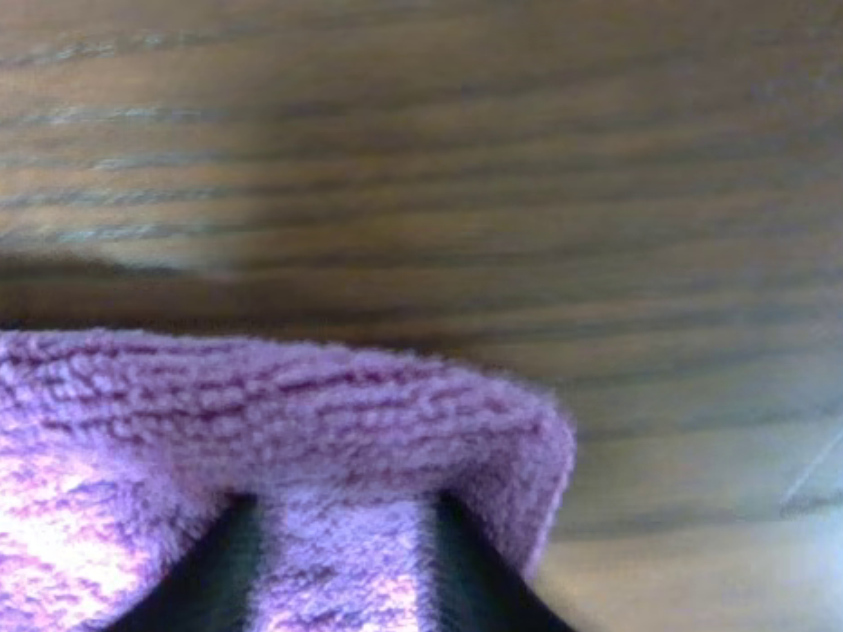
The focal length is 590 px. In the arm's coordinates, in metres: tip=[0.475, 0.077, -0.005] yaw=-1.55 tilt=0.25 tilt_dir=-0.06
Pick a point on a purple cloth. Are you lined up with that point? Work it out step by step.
Purple cloth: at (6, 468)
Spot straight below the gripper: (338, 538)
Gap right in the image ~ -0.050 m
Gap up in the image ~ 0.014 m
Image right, in the arm's axes = (cos(yaw), sin(yaw)) = (cos(-1.55), sin(-1.55)) = (0.021, -1.000)
Image up, in the arm's axes = (-sin(yaw), cos(yaw)) = (1.000, 0.021)
Move = gap right * image right + gap up * image up = -0.050 * (0.021, -1.000) + 0.014 * (1.000, 0.021) = (0.013, 0.050) m
Goal = tip + move = (0.475, 0.077) + (0.013, 0.050) = (0.488, 0.127) m
Distance to move = sqrt(0.013**2 + 0.050**2) = 0.052 m
Lined up (within 0.02 m)? 0.052 >= 0.02, so no
